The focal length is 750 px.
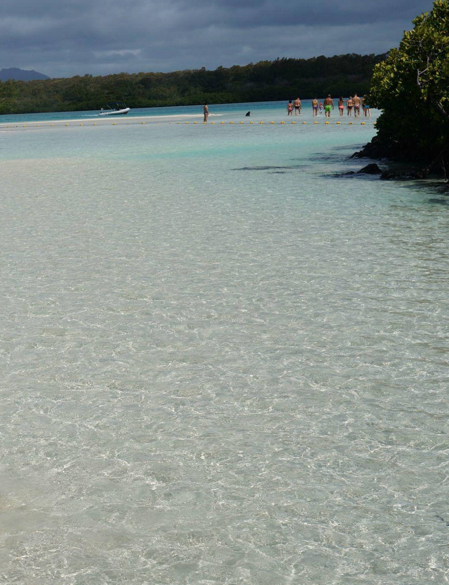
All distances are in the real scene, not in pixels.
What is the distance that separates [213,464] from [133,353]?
85.5 inches

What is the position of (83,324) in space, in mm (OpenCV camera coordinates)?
(-1393, 321, 7485)

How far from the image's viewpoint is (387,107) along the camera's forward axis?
23.4 metres

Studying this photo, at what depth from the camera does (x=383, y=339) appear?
6844 mm

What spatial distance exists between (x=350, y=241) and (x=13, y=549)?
27.2 feet

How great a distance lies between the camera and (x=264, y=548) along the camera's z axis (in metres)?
3.87

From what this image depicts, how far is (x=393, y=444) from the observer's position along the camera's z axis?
4.90 meters

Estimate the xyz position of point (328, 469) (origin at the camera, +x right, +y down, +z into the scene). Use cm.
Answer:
(63, 108, 463)

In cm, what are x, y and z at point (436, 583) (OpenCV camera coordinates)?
(101, 138, 360)

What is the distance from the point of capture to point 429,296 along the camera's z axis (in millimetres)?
8197

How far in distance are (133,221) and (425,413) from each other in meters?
9.08

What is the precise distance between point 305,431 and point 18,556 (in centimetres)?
210

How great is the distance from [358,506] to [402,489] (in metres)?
0.33

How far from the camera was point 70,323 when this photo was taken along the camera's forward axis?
7550 millimetres

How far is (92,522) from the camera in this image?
4109 mm

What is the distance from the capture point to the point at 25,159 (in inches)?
1185

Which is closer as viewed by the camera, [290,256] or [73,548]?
[73,548]

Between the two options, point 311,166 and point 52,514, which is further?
point 311,166

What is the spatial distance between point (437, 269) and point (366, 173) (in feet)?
38.0

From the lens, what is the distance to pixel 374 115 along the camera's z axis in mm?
57580

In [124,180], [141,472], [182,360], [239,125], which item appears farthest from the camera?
[239,125]

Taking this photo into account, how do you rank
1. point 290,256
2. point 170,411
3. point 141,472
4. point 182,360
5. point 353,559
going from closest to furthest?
point 353,559
point 141,472
point 170,411
point 182,360
point 290,256

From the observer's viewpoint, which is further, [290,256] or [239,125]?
[239,125]
